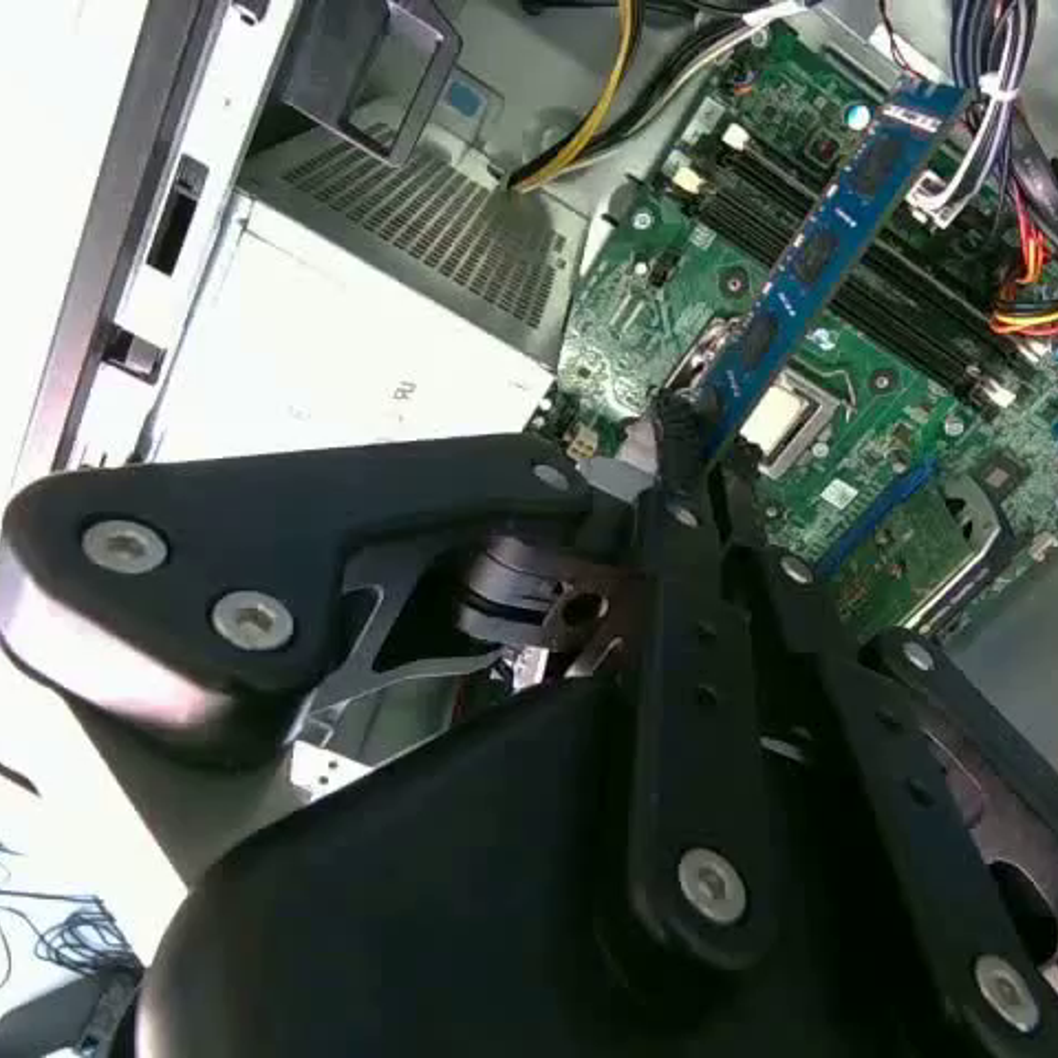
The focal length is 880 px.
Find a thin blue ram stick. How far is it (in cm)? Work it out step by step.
Pixel: (909, 126)
Opposite edges: (715, 411), (939, 84)
Span in pixels = sqrt((939 - 715)^2 + (411 - 84)^2) = 396 px
Real span ≈ 6.5 cm
Depth = focal length * real span / span in pixels = 880 * 6.5 / 396 = 14.4 cm
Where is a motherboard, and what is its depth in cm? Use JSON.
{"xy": [940, 450], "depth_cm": 37.4}
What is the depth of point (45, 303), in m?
0.19
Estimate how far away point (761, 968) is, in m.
0.07
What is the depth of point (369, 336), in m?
0.21
